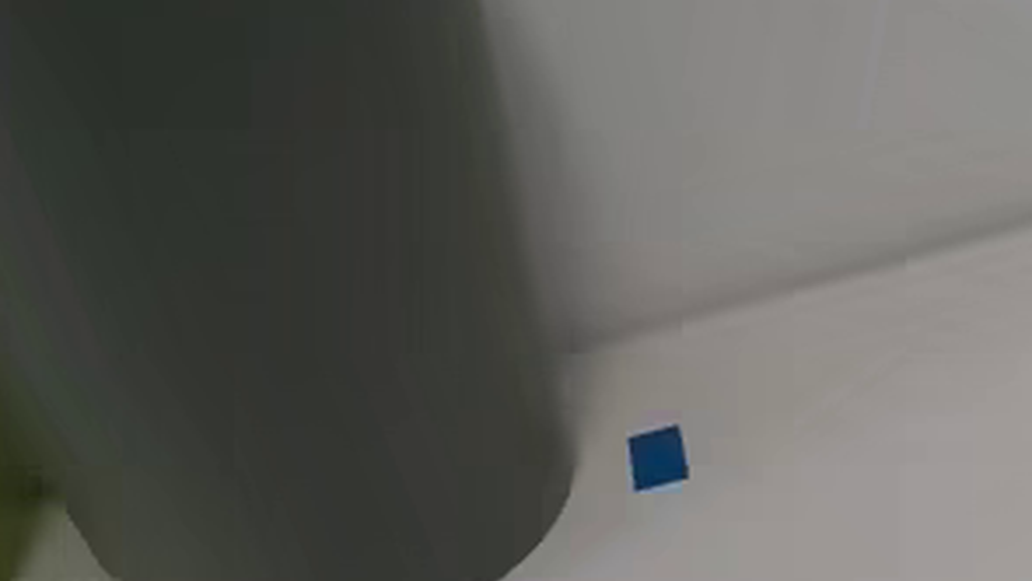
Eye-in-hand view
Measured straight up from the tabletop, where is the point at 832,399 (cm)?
~0.0 centimeters
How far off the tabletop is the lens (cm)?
~23.5 centimeters
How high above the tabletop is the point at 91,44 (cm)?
~19.3 centimeters
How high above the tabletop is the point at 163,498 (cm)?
~6.7 centimeters
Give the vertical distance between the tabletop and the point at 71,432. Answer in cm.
~9.1 centimeters
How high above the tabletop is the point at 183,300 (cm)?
~12.4 centimeters
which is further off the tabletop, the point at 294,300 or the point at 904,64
The point at 294,300
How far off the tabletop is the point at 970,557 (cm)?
~0.0 centimeters
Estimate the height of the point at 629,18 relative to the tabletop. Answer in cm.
~12.6 centimeters
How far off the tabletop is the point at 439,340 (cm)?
~8.4 centimeters
